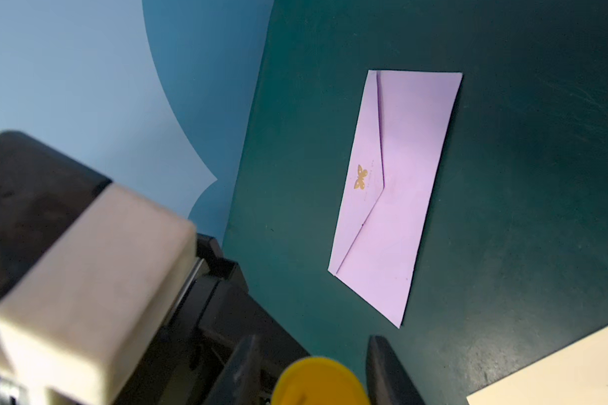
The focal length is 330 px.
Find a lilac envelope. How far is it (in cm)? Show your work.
Position in the image: (408, 99)
Endpoints: (360, 296), (415, 72)
Apparent size = √((415 - 360)² + (296 - 72)²) = 231 px
True size ≈ 22.0 cm
Depth = focal length · true size / apparent size = 330 · 22.0 / 231 = 31.4 cm
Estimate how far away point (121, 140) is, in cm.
52.8
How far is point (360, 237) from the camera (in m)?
0.36
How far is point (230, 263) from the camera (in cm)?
14.0
